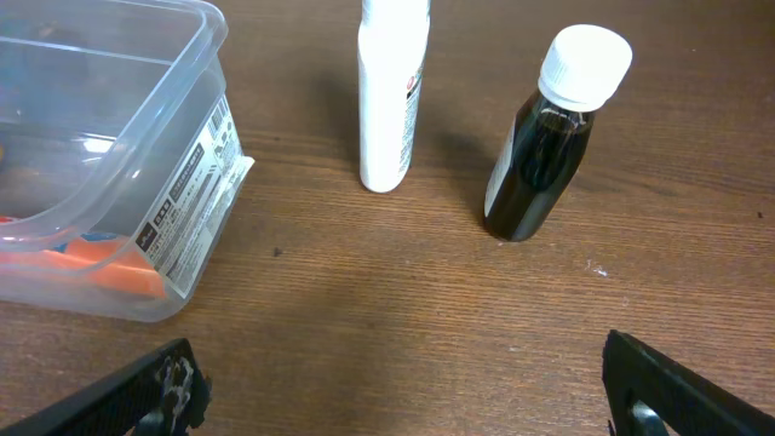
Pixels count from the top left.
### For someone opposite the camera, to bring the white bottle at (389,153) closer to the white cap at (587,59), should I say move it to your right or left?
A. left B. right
A

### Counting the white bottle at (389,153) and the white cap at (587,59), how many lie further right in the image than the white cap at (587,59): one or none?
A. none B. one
A

